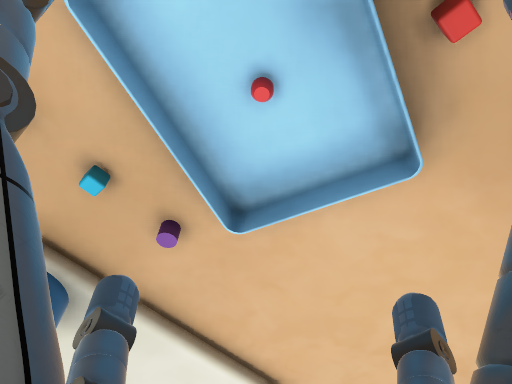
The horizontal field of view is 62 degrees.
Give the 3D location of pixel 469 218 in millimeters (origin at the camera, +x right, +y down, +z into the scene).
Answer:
(139, 17, 276)

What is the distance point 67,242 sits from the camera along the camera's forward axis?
1.023ft

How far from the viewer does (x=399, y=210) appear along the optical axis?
27.6cm

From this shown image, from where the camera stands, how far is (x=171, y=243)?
28.8cm

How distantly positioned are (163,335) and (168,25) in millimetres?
245

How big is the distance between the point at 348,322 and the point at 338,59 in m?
0.22

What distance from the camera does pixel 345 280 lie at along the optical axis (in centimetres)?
32.0

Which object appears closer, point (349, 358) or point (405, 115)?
point (405, 115)

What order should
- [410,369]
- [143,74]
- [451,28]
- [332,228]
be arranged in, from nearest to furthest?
[410,369] < [451,28] < [143,74] < [332,228]

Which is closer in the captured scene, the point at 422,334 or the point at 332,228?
the point at 422,334

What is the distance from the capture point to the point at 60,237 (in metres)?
0.31

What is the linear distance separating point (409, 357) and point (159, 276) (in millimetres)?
224

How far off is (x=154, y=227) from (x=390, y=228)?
6.37 inches

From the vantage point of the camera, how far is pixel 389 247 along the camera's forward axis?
296mm

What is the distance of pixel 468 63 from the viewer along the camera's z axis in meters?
0.21

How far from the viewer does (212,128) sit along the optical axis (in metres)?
0.24

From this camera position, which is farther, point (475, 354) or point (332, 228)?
point (475, 354)

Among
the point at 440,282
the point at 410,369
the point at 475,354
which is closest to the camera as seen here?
the point at 410,369

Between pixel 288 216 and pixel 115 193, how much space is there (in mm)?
116

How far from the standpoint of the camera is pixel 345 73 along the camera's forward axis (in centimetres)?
22.0

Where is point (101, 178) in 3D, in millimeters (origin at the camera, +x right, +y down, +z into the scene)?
(-96, -8, 263)

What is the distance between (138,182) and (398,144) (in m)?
0.16

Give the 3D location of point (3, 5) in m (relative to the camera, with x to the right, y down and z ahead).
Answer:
(-0.044, -0.033, 0.075)
